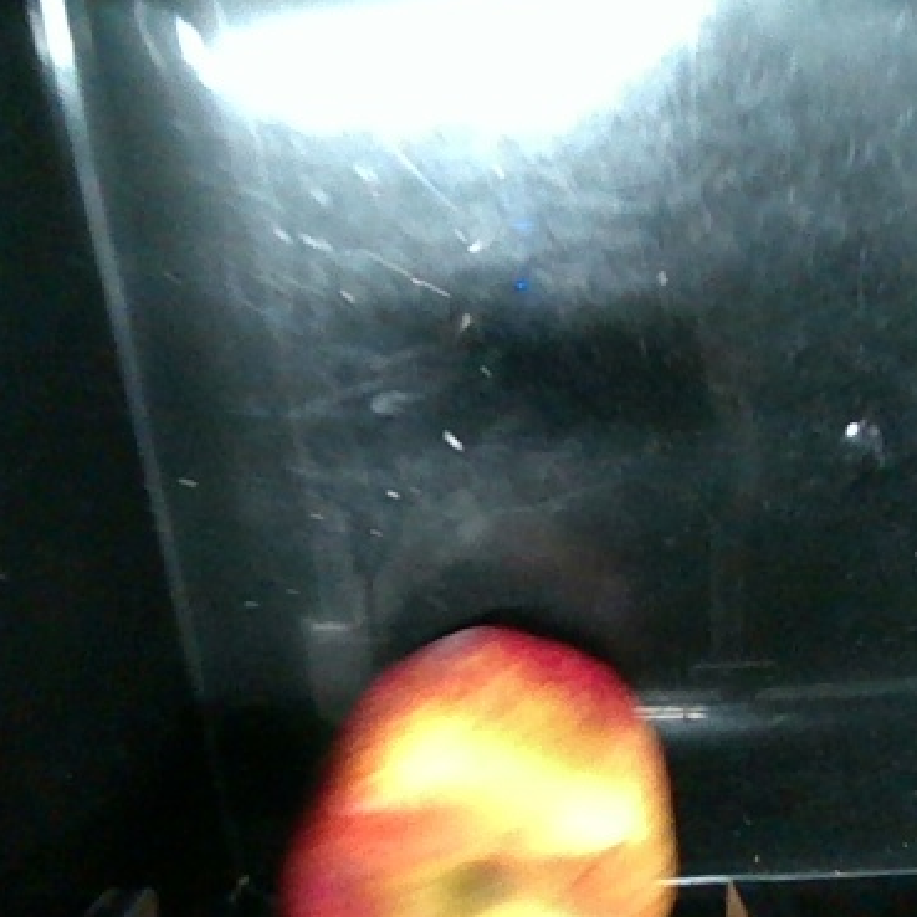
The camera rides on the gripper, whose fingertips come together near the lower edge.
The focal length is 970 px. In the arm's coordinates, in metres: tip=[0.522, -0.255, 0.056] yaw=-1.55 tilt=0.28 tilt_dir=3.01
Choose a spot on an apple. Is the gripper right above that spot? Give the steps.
Apple: pixel (483, 838)
Spot straight below the gripper: (454, 868)
Gap right in the picture ≈ 0.005 m
Gap up in the picture ≈ 0.004 m
Picture right, in the arm's axes = (cos(yaw), sin(yaw)) = (cos(-1.55), sin(-1.55)) = (0.021, -1.000)
Picture up, in the arm's axes = (-sin(yaw), cos(yaw)) = (1.000, 0.021)
Move = gap right × picture right + gap up × picture up = 0.005 × (0.021, -1.000) + 0.004 × (1.000, 0.021) = (0.004, -0.005) m
Goal = tip + move = (0.522, -0.255) + (0.004, -0.005) = (0.526, -0.260) m
Length of the move = √(0.004² + (-0.005)²) = 0.006 m
Lined up (within 0.02 m)? 0.006 < 0.02, so yes
